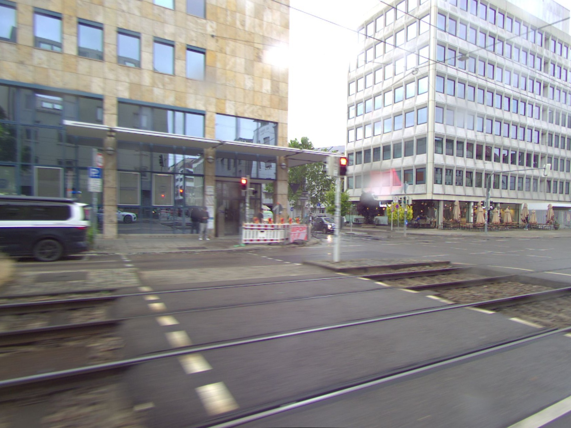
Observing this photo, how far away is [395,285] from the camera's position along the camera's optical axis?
8.46m

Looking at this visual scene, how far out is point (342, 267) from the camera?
9.52 meters

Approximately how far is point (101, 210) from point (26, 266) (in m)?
8.36

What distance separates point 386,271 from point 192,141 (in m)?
12.6

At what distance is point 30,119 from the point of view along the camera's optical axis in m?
16.6

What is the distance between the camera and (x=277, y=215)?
18.4 meters

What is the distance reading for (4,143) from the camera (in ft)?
53.2

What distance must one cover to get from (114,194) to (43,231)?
7004mm

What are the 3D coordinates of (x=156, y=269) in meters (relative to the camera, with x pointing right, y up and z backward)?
(-3.26, -1.37, -9.15)

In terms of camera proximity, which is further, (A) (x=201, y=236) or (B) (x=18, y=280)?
(A) (x=201, y=236)

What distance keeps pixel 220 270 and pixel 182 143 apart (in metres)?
12.0

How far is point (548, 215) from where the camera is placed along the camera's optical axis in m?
41.9

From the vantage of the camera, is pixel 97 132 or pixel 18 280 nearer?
pixel 18 280

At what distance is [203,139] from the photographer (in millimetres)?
17565

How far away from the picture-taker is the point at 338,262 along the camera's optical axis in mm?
10300

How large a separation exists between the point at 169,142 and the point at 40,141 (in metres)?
5.53

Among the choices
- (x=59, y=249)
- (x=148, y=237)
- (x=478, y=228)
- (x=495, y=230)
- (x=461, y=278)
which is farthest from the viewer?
(x=478, y=228)

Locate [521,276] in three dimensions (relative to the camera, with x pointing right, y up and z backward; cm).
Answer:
(647, -165, -926)

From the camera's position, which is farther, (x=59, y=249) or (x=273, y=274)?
(x=59, y=249)

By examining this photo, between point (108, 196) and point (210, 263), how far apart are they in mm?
9593

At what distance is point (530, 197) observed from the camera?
48189mm

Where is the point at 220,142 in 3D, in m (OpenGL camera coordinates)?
(-3.32, 3.56, -18.42)

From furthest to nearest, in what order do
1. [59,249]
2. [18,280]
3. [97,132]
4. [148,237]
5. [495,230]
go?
[495,230]
[148,237]
[97,132]
[59,249]
[18,280]
